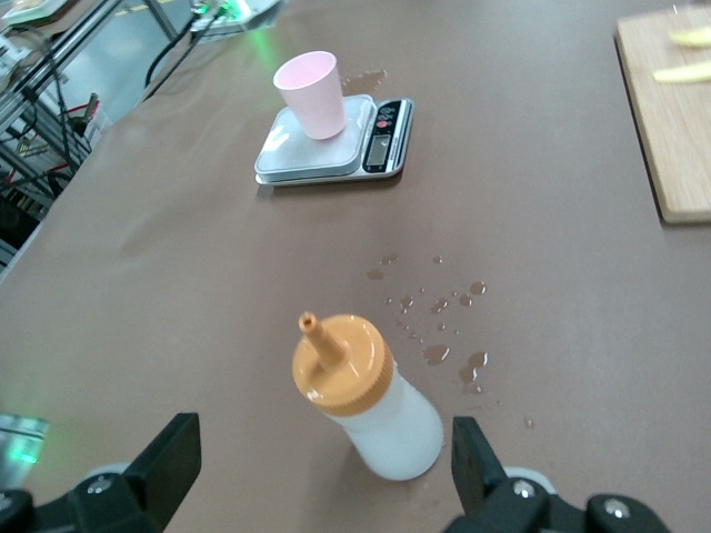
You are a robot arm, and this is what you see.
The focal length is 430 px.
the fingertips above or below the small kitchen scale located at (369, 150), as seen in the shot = below
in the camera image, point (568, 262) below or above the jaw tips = above
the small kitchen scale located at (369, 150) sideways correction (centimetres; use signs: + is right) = 2.9
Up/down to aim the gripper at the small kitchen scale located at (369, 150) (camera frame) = up
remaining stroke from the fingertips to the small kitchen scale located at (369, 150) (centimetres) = 40.0
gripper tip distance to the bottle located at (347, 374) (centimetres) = 5.6
